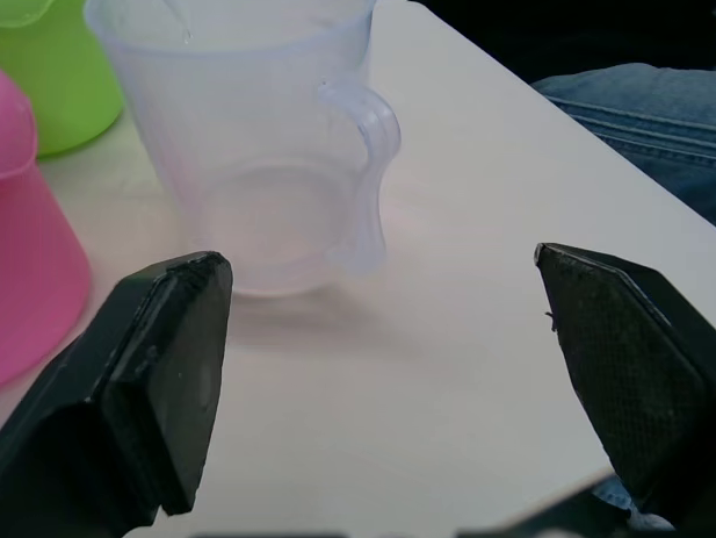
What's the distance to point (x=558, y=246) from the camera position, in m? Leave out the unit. 0.09
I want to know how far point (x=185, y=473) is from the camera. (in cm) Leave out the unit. 7
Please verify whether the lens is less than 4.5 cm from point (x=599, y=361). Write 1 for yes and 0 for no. 0
